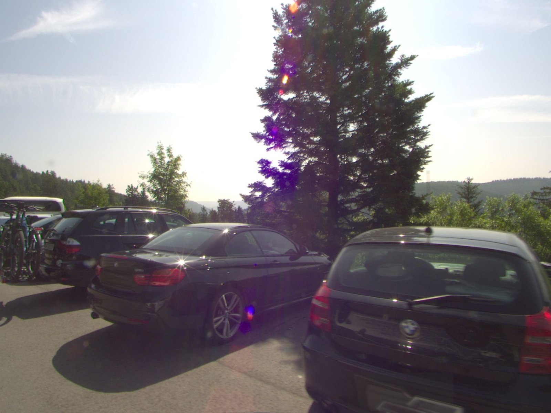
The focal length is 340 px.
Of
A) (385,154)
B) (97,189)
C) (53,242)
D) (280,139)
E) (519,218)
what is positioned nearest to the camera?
(53,242)

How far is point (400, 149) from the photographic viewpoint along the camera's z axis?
10903 mm

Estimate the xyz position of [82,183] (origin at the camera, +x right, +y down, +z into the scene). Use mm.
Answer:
(-15668, -1750, 26722)

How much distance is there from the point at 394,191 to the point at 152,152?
31.2ft

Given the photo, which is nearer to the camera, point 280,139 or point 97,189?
point 280,139

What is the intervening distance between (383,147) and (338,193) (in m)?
2.18

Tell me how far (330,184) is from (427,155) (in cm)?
306

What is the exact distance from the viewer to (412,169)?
10.3 m

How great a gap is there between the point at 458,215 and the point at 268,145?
36.9 feet

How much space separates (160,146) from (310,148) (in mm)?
6413

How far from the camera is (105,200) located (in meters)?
27.7

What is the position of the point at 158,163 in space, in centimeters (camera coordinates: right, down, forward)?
(-485, -169, 1381)

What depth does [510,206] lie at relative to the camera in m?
16.2

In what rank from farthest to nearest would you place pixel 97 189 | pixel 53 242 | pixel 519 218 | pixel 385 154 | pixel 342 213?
pixel 97 189 > pixel 519 218 > pixel 342 213 > pixel 385 154 > pixel 53 242

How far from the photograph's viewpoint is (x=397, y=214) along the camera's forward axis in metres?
10.6

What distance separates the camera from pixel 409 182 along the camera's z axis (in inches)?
381

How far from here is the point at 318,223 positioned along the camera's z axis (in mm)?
11107

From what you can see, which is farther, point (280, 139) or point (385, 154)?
point (280, 139)

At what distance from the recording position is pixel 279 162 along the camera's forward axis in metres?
10.4

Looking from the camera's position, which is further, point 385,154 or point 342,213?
point 342,213

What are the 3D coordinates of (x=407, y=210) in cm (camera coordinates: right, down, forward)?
(384, 11, 1009)

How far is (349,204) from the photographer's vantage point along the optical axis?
1138 centimetres

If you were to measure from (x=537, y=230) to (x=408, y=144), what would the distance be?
9.69 metres
